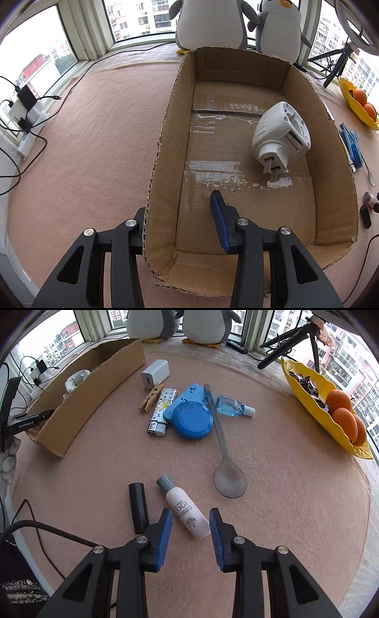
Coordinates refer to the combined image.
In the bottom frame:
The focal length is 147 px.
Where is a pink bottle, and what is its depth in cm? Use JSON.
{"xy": [187, 511], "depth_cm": 12.8}
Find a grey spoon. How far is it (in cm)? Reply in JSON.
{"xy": [227, 473], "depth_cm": 15.2}
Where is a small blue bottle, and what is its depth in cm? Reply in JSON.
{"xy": [232, 406], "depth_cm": 17.5}
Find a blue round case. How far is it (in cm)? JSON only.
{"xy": [192, 419], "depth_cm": 16.1}
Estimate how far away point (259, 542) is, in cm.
13.5
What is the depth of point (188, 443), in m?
0.171
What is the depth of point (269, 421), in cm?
18.5
